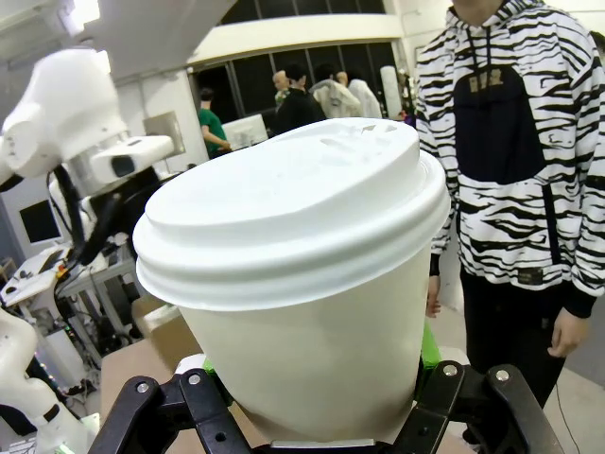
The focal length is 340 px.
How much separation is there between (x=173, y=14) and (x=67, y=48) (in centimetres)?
115.0

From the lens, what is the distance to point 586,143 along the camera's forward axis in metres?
0.396

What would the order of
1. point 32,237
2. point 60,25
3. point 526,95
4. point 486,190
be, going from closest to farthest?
point 526,95
point 486,190
point 60,25
point 32,237

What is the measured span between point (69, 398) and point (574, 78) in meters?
2.850

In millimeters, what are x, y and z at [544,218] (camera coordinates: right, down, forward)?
(432, -30, 511)

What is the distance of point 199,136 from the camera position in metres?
5.956

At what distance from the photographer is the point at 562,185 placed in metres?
0.461

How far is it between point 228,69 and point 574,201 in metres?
6.386

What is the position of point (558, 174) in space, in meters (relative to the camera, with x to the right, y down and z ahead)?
(0.427, -0.100, 0.458)

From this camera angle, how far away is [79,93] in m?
0.292

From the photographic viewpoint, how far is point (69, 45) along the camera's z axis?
7.842 ft

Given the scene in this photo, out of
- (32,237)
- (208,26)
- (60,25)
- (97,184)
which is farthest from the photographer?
(208,26)

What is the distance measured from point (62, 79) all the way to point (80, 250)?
0.626 feet

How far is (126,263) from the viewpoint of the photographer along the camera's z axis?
1.946m

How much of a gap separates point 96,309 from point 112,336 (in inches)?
11.20

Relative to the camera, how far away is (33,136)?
0.278 meters

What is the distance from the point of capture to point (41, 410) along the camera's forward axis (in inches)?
22.66

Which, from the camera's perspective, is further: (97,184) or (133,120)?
(133,120)

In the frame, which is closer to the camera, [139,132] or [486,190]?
[486,190]

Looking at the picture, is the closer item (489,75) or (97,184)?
(97,184)

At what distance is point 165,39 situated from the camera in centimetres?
364.1

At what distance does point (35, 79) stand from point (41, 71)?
12mm

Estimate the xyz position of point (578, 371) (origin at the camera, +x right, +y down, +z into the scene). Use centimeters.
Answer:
(134.4, 66.7, 119.3)
